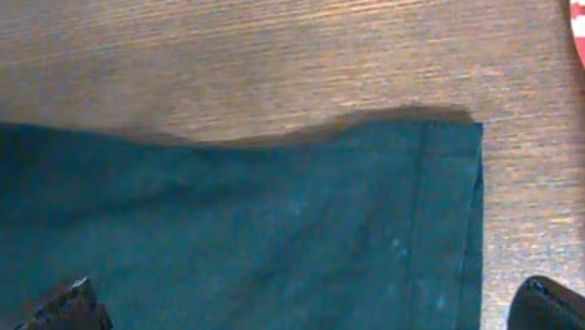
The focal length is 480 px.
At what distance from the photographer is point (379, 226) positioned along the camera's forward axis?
0.219 meters

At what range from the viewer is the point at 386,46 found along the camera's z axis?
0.228 m

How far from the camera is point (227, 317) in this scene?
0.745 ft

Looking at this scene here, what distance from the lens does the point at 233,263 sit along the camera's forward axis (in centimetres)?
22.9

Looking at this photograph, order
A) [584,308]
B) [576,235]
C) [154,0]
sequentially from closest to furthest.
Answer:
[584,308]
[576,235]
[154,0]

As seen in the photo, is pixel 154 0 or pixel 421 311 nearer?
pixel 421 311

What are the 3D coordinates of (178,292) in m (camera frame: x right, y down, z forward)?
(-0.056, 0.063, 0.233)

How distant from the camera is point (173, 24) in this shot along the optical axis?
0.250 meters

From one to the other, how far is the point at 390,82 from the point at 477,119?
0.043m

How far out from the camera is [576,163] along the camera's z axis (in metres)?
0.206

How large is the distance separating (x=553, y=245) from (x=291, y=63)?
5.78 inches

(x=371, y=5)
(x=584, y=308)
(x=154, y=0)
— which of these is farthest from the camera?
(x=154, y=0)

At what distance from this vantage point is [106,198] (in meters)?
0.246

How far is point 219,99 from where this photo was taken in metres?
0.241

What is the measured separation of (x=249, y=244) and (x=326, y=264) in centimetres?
3.8

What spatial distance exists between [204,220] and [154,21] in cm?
10.8

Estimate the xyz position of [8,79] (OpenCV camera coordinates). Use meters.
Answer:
(-0.155, -0.046, 0.265)

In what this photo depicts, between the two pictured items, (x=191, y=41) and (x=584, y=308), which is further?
(x=191, y=41)

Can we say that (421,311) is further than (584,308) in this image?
Yes

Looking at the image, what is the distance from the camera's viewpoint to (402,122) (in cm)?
22.2

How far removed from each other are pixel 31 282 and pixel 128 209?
0.065 metres

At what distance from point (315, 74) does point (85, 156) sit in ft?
0.416

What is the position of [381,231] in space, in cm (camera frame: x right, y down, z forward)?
(4.1, 3.1, 21.8)
